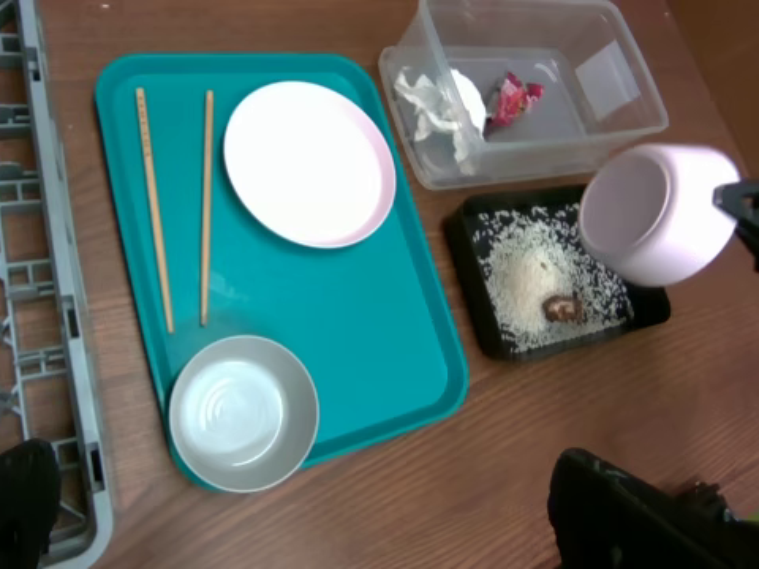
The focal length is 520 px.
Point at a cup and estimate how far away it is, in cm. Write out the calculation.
Location: (655, 228)
Endpoints: (655, 286), (661, 143)
Size in pixels = sqrt((661 - 655)**2 + (286 - 143)**2) = 143 px
True size ~ 11.1 cm
Distance from the camera = focal length * true size / size in pixels = 520 * 11.1 / 143 = 40.4 cm
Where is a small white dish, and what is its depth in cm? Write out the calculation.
Location: (307, 149)
Endpoints: (232, 113), (386, 216)
Size in pixels = sqrt((386 - 232)**2 + (216 - 113)**2) = 185 px
True size ~ 18.6 cm
Distance from the camera = focal length * true size / size in pixels = 520 * 18.6 / 185 = 52.3 cm
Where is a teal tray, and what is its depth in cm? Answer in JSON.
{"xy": [348, 305], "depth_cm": 51.3}
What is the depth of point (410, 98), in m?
0.585
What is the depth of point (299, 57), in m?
0.559
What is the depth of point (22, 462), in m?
0.084
